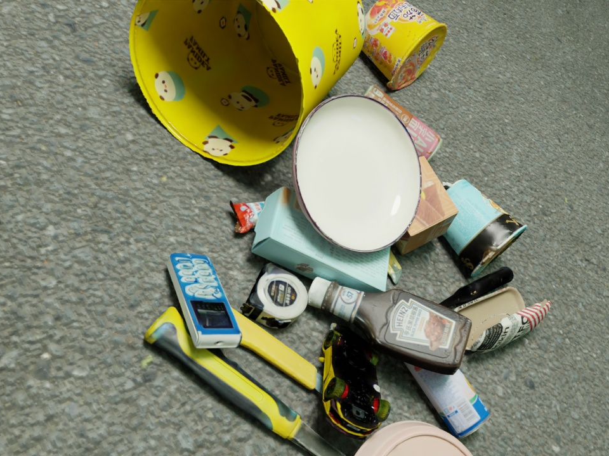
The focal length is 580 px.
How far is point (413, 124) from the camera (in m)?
0.911
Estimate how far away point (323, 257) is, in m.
0.697
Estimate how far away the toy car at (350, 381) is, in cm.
65.1
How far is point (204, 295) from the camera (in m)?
0.601
